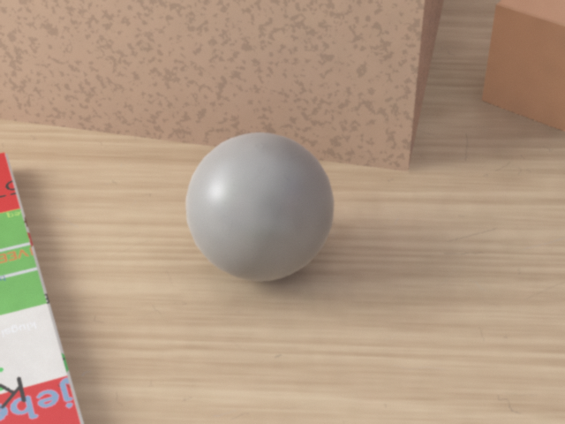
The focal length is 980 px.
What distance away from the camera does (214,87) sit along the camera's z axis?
435 millimetres

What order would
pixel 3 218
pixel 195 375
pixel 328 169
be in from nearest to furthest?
pixel 195 375
pixel 3 218
pixel 328 169

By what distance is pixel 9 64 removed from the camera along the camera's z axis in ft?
1.483

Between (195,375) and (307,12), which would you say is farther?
(307,12)

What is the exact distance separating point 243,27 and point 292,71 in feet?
0.092

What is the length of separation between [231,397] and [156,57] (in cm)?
16.5

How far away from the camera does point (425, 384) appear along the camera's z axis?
1.127 feet

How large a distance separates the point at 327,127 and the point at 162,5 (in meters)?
0.089

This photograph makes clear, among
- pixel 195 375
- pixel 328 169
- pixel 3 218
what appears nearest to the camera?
pixel 195 375

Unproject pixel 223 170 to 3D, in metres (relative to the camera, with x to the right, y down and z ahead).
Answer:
(-0.021, -0.015, 0.354)

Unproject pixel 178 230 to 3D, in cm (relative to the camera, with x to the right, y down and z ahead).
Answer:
(-4.3, 0.8, 40.9)

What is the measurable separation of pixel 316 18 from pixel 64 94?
0.425 feet

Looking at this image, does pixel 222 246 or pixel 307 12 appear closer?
pixel 222 246

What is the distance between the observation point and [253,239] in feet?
1.148

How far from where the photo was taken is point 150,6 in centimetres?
41.6

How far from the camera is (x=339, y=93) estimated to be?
1.385 ft

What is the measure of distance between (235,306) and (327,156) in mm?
101

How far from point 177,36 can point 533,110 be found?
0.173m

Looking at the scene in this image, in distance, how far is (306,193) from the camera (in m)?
0.353

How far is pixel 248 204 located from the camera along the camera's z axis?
1.140 ft

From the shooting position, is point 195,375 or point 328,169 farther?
point 328,169

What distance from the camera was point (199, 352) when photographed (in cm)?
35.6

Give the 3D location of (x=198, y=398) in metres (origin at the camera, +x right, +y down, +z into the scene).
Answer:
(-0.029, 0.065, 0.339)
